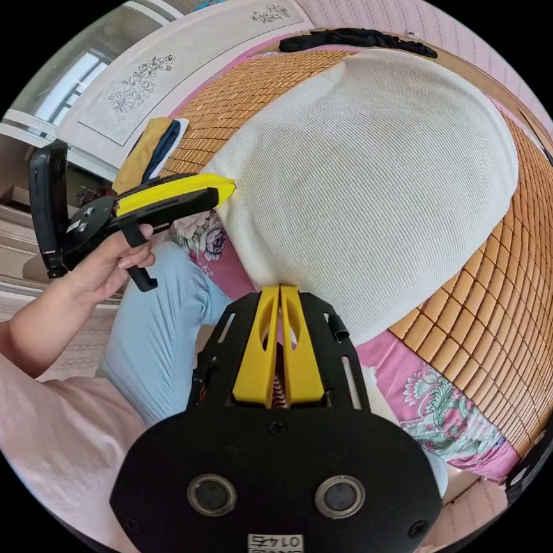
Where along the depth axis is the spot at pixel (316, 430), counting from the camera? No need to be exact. around 4 cm
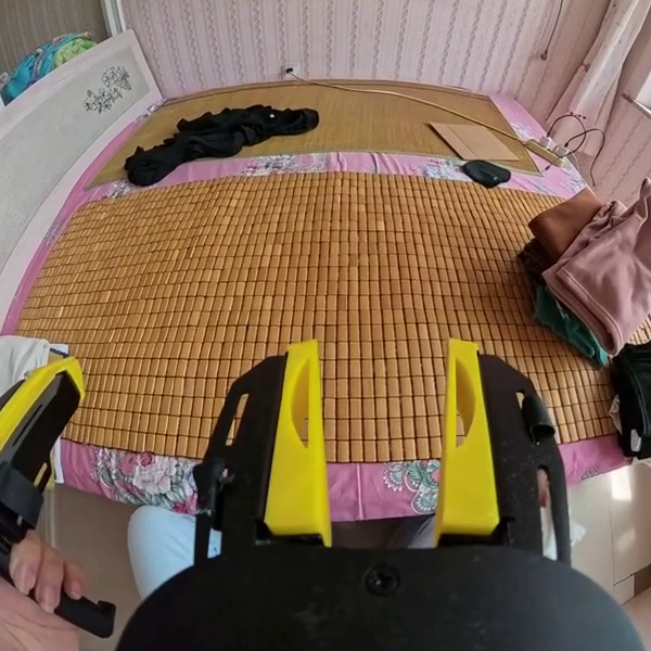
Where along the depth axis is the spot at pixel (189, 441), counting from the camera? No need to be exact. around 59 cm
